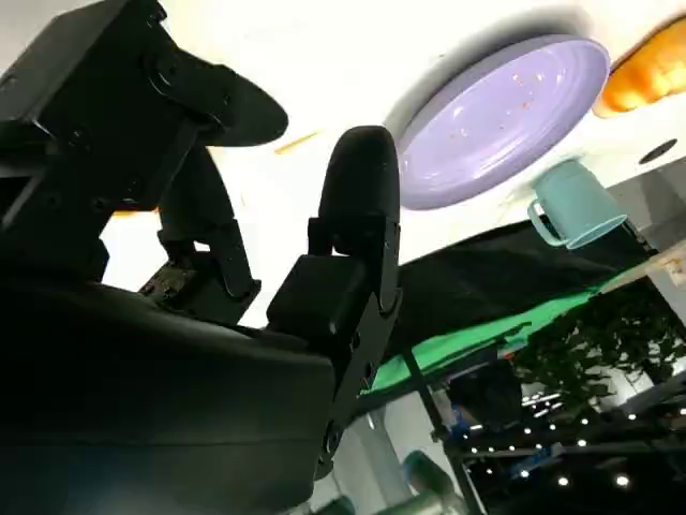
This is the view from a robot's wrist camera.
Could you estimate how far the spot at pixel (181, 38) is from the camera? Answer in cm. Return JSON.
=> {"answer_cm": 20.1}
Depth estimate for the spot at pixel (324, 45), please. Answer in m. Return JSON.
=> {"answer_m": 0.239}
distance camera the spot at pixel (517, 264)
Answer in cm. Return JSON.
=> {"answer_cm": 103.1}
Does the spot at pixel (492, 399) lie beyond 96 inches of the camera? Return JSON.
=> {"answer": true}
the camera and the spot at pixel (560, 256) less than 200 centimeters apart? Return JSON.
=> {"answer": true}
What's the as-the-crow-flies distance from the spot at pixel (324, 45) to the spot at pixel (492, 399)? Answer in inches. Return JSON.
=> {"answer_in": 141.5}
